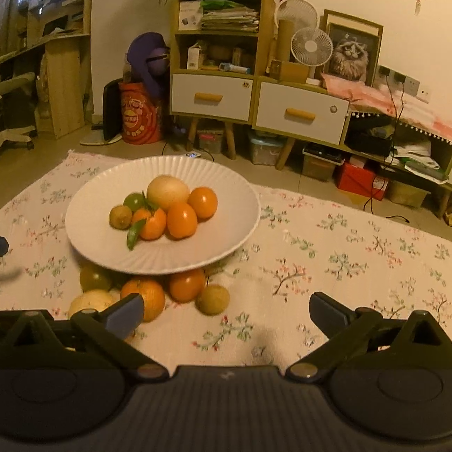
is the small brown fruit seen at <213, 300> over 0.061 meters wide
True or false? False.
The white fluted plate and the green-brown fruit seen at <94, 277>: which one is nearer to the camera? Closer: the green-brown fruit
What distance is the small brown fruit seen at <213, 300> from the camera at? Close to 0.209 meters.
